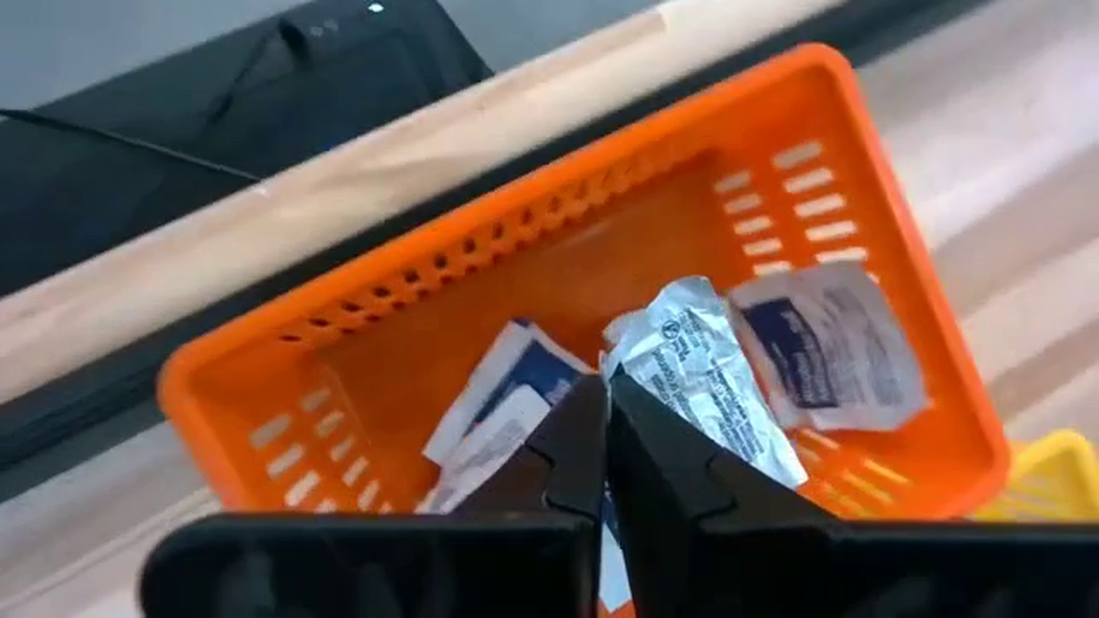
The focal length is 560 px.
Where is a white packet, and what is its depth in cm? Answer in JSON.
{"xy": [821, 335], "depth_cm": 15.4}
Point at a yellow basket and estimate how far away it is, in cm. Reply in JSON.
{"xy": [1051, 495], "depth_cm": 15.0}
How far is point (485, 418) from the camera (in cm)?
16.1
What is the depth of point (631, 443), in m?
0.081
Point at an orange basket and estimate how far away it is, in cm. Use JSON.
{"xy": [739, 189], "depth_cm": 16.2}
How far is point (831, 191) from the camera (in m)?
0.135
